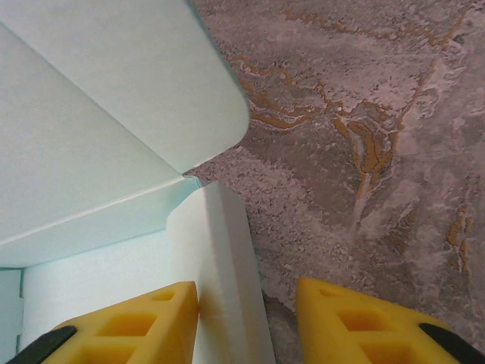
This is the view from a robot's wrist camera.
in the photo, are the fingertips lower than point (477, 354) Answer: Nope.
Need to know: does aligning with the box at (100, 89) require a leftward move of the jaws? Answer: Yep.
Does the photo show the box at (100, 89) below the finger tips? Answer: Nope.
